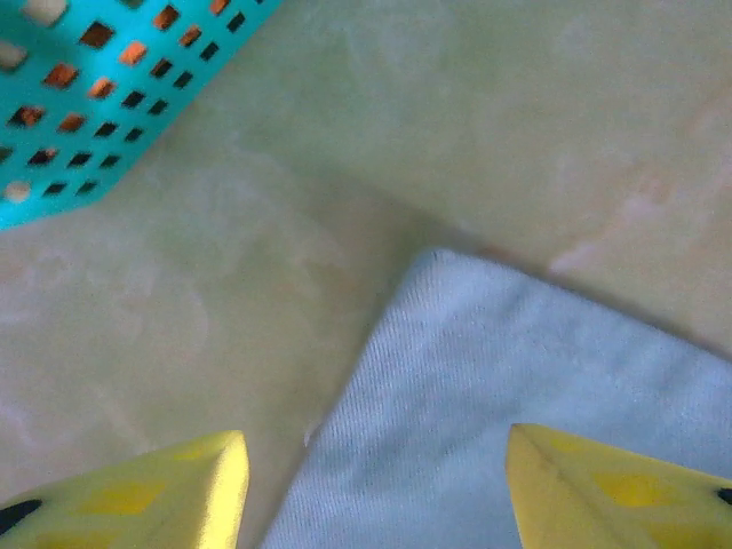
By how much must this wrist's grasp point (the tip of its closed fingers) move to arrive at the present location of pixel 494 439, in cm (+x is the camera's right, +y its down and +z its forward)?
(3.7, 1.4, 4.4)

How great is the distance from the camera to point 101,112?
10.7 centimetres

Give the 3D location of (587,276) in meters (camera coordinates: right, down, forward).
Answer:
(0.064, 0.000, 0.130)

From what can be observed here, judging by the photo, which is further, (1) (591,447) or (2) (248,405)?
(2) (248,405)

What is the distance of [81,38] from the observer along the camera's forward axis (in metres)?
0.085

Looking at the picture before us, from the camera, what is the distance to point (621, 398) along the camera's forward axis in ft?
0.429

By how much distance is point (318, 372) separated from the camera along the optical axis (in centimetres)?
14.3

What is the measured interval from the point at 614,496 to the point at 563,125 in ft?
0.326

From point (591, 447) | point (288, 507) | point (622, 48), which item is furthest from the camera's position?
point (288, 507)

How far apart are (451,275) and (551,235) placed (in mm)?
32

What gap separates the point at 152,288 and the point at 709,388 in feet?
0.575

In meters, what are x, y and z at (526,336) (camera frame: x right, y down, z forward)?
(0.047, 0.019, 0.134)

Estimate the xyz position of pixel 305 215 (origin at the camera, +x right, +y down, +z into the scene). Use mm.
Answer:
(-20, -19, 141)

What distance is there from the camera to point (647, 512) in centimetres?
5.9

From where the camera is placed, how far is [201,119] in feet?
0.471

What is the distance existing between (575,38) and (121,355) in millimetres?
176

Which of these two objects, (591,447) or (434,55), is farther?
(434,55)

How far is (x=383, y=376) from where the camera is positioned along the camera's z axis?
14.0cm

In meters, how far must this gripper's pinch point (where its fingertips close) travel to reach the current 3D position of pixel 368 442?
0.052

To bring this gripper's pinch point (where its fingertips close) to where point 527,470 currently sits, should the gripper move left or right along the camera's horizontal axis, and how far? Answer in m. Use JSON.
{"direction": "right", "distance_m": 0.028}

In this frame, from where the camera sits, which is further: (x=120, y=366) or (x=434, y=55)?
(x=120, y=366)

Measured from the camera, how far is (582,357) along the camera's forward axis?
13.2cm

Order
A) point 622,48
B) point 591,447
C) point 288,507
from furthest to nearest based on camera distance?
point 288,507, point 622,48, point 591,447

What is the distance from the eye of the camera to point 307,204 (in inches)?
5.53

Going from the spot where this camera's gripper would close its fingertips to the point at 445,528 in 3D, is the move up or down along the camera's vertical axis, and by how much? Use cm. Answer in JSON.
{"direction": "down", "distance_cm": 4.4}

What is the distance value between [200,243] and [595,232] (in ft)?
0.402

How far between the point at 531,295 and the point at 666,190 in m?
0.048
